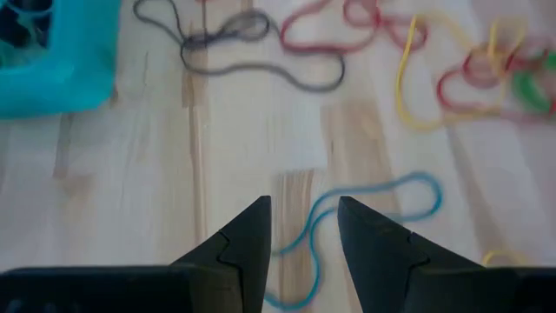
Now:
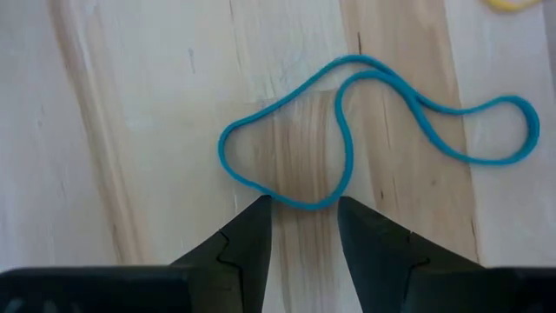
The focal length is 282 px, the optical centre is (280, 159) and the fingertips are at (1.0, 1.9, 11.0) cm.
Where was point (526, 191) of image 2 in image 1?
[440, 235]
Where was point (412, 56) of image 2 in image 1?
[362, 155]
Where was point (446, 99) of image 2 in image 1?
[383, 179]
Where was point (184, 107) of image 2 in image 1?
[242, 174]
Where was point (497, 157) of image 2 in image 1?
[419, 213]
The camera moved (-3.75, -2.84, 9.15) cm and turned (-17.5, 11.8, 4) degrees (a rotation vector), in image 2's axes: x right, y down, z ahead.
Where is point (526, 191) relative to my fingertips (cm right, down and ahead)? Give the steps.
In image 1: (440, 235)
Lens distortion: small
Without the rotation = (440, 235) rotated by (17.5, -11.8, -4) degrees = (368, 136)
Disparity in x = 368 − 526 = -158 px
Pixels from centre = 368 − 280 = 88 px
Depth = (focal length × move right − pixels from centre × move ahead) / disparity = (282 × (-3.75) − 88 × 9.15) / (-158) = (-1057.5 − 805.2) / (-158) = -1862.7 / (-158) = 11.8 cm
Right of the camera ≈ 10.5 cm
Down from the camera ≈ 1.4 cm
Offset = (right, down, depth) − fingertips = (10.5, 1.4, 11.8) − (1.0, 1.9, 11.0) = (9.5, -0.5, 0.8) cm
Between the fingers? no
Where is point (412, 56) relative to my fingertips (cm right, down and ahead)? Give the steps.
In image 1: (362, 155)
Lens distortion: small
Without the rotation = (362, 155) rotated by (17.5, -11.8, -4) degrees = (301, 63)
Disparity in x = 301 − 412 = -111 px
Pixels from centre = 301 − 280 = 21 px
Depth = (focal length × move right − pixels from centre × move ahead) / disparity = (282 × (-3.75) − 21 × 9.15) / (-111) = (-1057.5 − 192.15) / (-111) = -1249.65 / (-111) = 11.3 cm
Right of the camera = (x − centre x) × depth / focal length = (412 − 280) × 11.3 / 282 = 5.3 cm
Down from the camera = (y − centre y) × depth / focal length = (56 − 159) × 11.3 / 282 = -4.1 cm
Offset = (right, down, depth) − fingertips = (5.3, -4.1, 11.3) − (1.0, 1.9, 11.0) = (4.3, -6.0, 0.3) cm
Between the fingers? no
